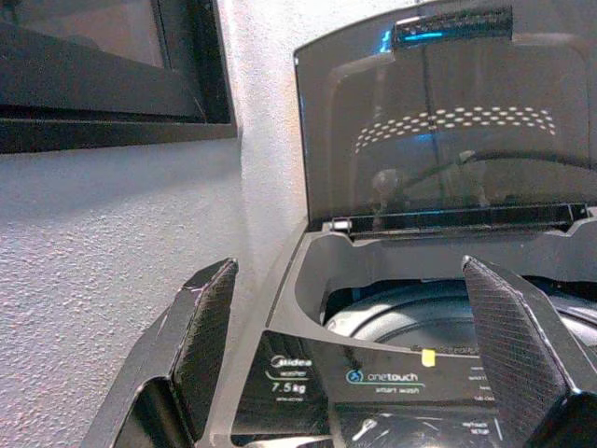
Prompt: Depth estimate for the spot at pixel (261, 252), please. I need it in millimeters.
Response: 825 mm.

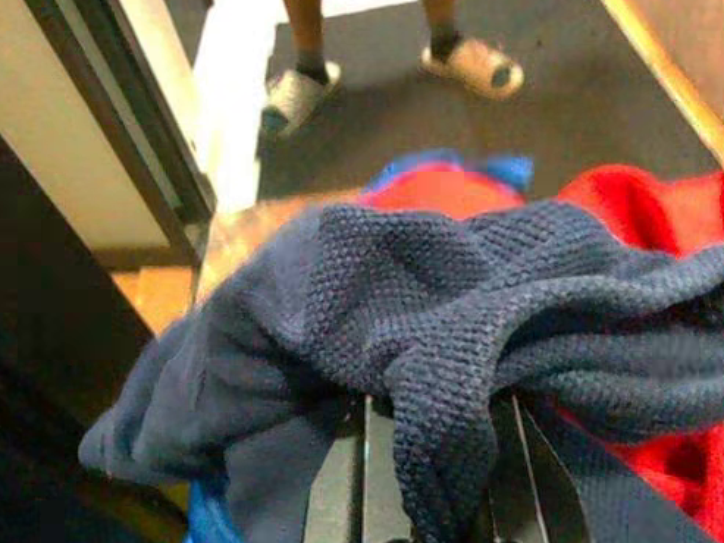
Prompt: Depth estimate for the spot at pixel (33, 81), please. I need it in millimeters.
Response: 805 mm.

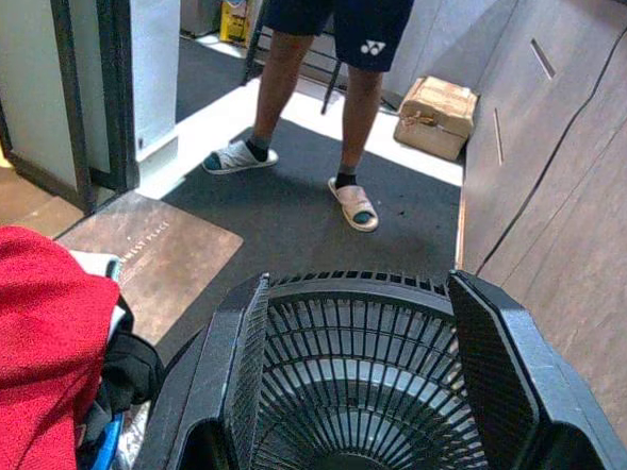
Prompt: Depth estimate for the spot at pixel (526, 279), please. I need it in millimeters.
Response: 775 mm.

